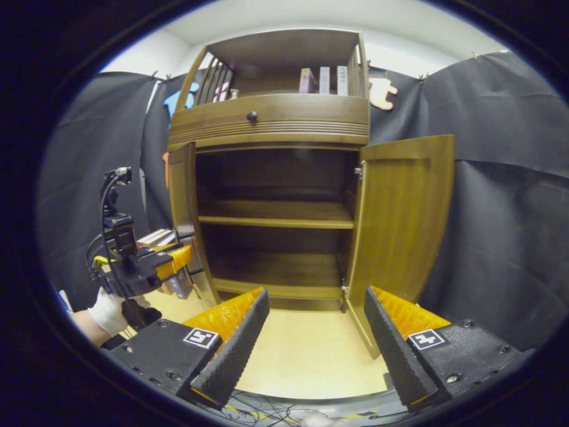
Operator: How long would a straight line from the surface at (x=364, y=90) to the surface at (x=310, y=318) be (centimeters)?
Robot: My estimate is 81.3 centimeters.
Operator: I want the depth gap: how far behind the surface at (x=209, y=318) is the surface at (x=310, y=318) (centimeters)?
Robot: The surface at (x=310, y=318) sits 44.7 centimeters further back.
Operator: Work out how much farther the surface at (x=310, y=133) lies from the camera than the surface at (x=392, y=218) does. (in centimeters)
Robot: 13.1 centimeters behind.
Operator: What's the spatial distance between the surface at (x=209, y=318) and the surface at (x=310, y=133) (centimeters)?
Robot: Close to 43.6 centimeters.
Operator: Say which is more distant from the camera: the surface at (x=364, y=90) or the surface at (x=426, y=237).
Robot: The farther one is the surface at (x=364, y=90).
Operator: What's the camera's distance to the surface at (x=343, y=101) (centimeters)?
Robot: Its depth is about 37.4 centimeters.
Operator: how far is the surface at (x=426, y=237) from the surface at (x=392, y=218) in real life
(in centimeters)
Robot: Roughly 10.1 centimeters in a straight line.
